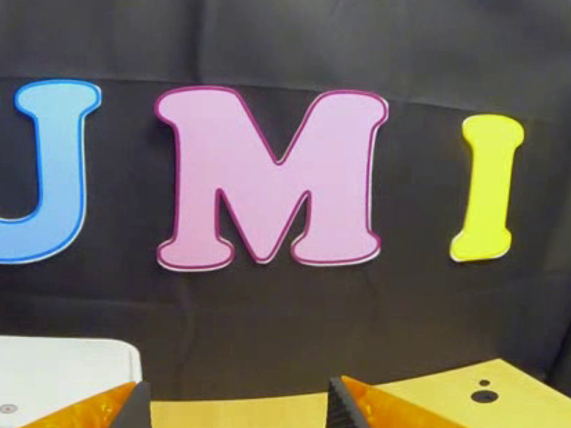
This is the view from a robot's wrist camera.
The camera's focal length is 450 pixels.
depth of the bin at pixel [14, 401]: 289 mm
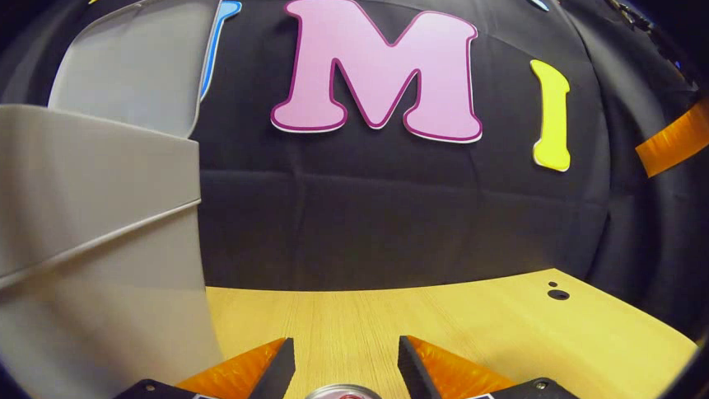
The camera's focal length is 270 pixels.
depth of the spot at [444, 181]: 445 mm
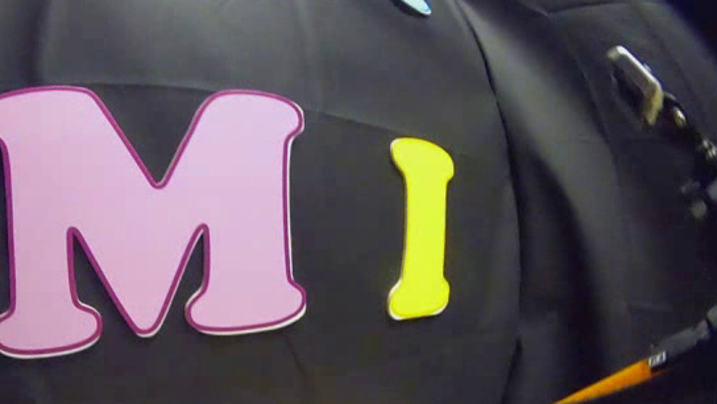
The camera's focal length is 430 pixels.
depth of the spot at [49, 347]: 300 mm
